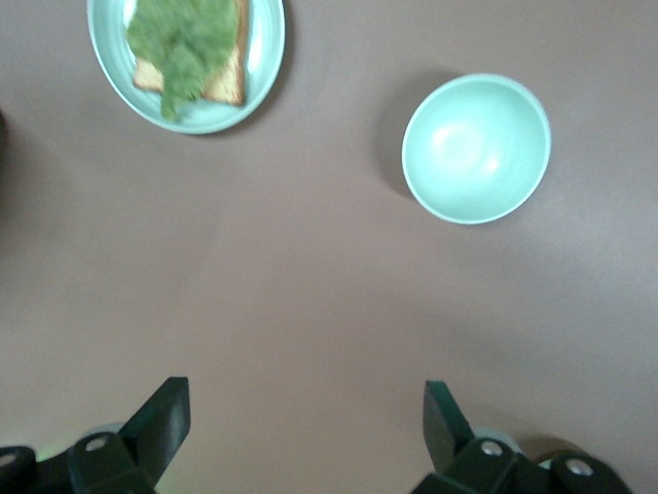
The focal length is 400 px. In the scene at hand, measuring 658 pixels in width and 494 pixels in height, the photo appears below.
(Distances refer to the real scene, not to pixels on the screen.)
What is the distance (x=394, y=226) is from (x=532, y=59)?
0.709 feet

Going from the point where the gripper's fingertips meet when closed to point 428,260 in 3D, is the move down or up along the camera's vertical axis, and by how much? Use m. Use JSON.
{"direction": "up", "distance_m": 0.051}

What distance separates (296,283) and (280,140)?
0.167 meters

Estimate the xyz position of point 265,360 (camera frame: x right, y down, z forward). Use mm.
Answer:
(-86, 141, 516)

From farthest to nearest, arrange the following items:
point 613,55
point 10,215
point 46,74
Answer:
point 10,215
point 46,74
point 613,55

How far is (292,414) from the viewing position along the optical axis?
0.536 metres

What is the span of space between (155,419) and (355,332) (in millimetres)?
382

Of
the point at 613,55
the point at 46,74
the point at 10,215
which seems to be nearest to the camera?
the point at 613,55

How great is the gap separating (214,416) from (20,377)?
284mm

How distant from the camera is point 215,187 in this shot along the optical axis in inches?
17.98

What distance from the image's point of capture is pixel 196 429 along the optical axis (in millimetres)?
558

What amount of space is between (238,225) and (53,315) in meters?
0.291

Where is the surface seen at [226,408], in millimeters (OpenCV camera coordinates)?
(-144, 214, 542)

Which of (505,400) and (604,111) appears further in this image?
(505,400)

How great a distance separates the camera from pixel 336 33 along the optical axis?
402mm

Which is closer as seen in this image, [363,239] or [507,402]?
[363,239]

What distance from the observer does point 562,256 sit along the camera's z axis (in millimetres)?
444

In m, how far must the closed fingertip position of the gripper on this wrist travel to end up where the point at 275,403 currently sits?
0.401

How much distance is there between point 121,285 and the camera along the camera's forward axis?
0.504m

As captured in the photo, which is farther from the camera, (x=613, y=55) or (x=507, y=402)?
(x=507, y=402)

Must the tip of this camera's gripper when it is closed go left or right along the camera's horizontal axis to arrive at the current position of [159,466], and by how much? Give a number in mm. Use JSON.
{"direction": "left", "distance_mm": 45}

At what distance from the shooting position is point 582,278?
449mm

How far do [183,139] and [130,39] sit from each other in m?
0.105

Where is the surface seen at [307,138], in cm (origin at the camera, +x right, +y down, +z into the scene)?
(-2.6, -12.3, 43.3)

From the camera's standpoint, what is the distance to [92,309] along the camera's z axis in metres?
0.518

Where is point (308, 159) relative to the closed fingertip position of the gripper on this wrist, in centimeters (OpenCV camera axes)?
(-1.5, -16.4, 27.4)

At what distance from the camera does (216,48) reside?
0.387m
